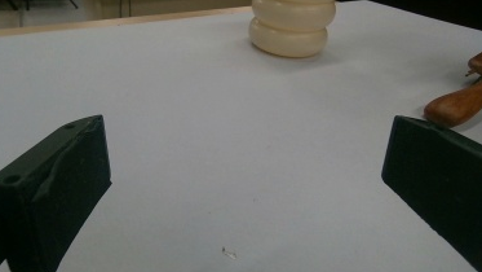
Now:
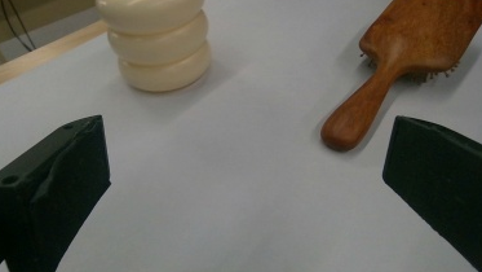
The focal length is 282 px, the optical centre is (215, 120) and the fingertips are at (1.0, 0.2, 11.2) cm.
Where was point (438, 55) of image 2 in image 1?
out of view
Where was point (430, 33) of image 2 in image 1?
out of view
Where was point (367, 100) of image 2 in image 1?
[475, 94]
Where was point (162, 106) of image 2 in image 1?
[276, 65]
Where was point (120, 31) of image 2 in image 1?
out of view
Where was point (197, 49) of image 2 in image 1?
[317, 31]
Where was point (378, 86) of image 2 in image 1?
out of view
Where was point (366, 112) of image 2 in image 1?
[473, 101]
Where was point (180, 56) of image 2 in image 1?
[305, 29]
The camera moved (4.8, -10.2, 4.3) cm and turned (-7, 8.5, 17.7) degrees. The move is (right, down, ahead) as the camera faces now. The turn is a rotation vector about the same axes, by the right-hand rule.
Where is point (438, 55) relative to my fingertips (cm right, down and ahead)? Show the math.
Match in image 1: out of view, so can't triangulate
Depth ≈ 24.3 cm
Right of the camera ≈ 19.5 cm
Down from the camera ≈ -5.7 cm
From the fingertips = (right, down, depth) − fingertips = (19.5, -5.7, 24.3) − (1.0, 0.2, 11.2) = (18.5, -5.9, 13.1) cm
Between the fingers? no
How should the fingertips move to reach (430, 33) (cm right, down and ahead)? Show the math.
Match in image 1: out of view, so can't triangulate
Depth ≈ 25.7 cm
Right of the camera ≈ 19.9 cm
Down from the camera ≈ -8.1 cm
From the fingertips = (right, down, depth) − fingertips = (19.9, -8.1, 25.7) − (1.0, 0.2, 11.2) = (18.9, -8.3, 14.5) cm
Between the fingers? no
